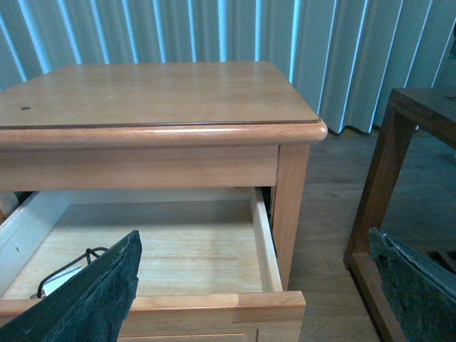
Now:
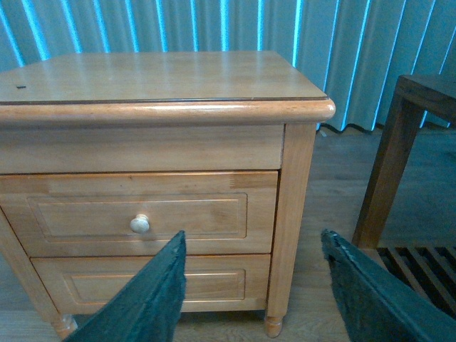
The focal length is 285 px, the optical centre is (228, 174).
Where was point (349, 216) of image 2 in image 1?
[345, 220]
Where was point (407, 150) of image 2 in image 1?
[400, 160]
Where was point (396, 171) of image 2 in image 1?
[389, 179]
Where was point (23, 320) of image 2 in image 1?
hidden
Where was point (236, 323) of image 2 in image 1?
hidden
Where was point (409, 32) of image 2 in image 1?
[405, 36]
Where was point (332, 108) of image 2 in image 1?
[324, 130]
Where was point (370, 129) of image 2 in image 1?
[367, 131]
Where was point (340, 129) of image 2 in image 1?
[338, 131]
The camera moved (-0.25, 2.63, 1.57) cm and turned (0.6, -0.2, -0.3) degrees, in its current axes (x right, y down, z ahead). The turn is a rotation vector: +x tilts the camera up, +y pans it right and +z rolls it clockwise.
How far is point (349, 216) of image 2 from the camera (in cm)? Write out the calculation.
Match in image 1: (345, 220)
Lens distortion: small
With the camera's turn undone = (345, 220) rotated by (-0.6, 0.2, 0.3) degrees = (346, 224)
Disparity in y = 224 − 216 = 8 px, too small to triangulate
Depth by eye ≈ 87.5 cm
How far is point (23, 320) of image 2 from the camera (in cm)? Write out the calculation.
Match in image 1: hidden, so can't triangulate
Depth by eye ≈ 61.2 cm
